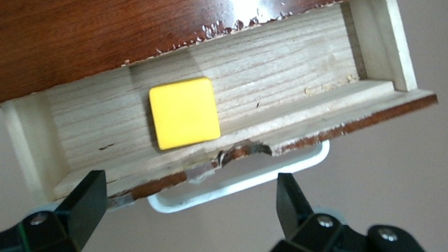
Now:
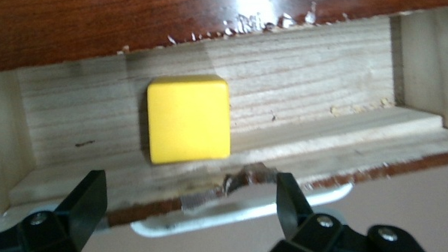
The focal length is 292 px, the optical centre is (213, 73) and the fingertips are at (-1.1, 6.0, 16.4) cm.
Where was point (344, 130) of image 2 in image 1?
[313, 105]
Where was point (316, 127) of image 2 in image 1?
[292, 106]
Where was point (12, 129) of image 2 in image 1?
[49, 141]
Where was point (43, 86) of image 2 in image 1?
[68, 105]
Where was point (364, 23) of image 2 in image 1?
[320, 16]
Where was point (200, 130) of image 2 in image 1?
[194, 119]
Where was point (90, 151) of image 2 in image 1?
[111, 153]
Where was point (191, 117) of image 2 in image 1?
[185, 109]
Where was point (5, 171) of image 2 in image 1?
[49, 172]
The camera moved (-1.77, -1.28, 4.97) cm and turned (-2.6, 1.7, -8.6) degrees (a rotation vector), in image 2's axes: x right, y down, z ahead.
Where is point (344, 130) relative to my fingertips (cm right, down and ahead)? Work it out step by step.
In image 1: (313, 105)
Lens distortion: small
With the camera's turn undone = (313, 105) rotated by (2.6, -1.7, 8.6) degrees = (298, 105)
Shift in x = 298 - 344 = -46 px
Pixels from centre = 298 - 213 = 85 px
Depth = (focal length * move right - pixels from centre * move ahead) / shift = (292 * (-1.77) - 85 * 4.97) / (-46) = (-516.84 - 422.45) / (-46) = -939.29 / (-46) = 20.4 cm
Right of the camera = (x - centre x) * depth / focal length = (344 - 213) * 20.4 / 292 = 9.2 cm
Down from the camera = (y - centre y) * depth / focal length = (130 - 73) * 20.4 / 292 = 4.0 cm
From the fingertips = (right, down, depth) - fingertips = (9.2, 4.0, 20.4) - (-1.1, 6.0, 16.4) = (10.3, -2.0, 4.0) cm
Between the fingers? no
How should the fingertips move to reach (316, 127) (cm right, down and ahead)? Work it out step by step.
In image 1: (292, 106)
Lens distortion: small
With the camera's turn undone = (292, 106) rotated by (2.6, -1.7, 8.6) degrees = (278, 103)
Shift in x = 278 - 316 = -38 px
Pixels from centre = 278 - 213 = 65 px
Depth = (focal length * move right - pixels from centre * move ahead) / shift = (292 * (-1.77) - 65 * 4.97) / (-38) = (-516.84 - 323.05) / (-38) = -839.89 / (-38) = 22.1 cm
Right of the camera = (x - centre x) * depth / focal length = (316 - 213) * 22.1 / 292 = 7.8 cm
Down from the camera = (y - centre y) * depth / focal length = (127 - 73) * 22.1 / 292 = 4.1 cm
From the fingertips = (right, down, depth) - fingertips = (7.8, 4.1, 22.1) - (-1.1, 6.0, 16.4) = (8.9, -1.9, 5.7) cm
Between the fingers? no
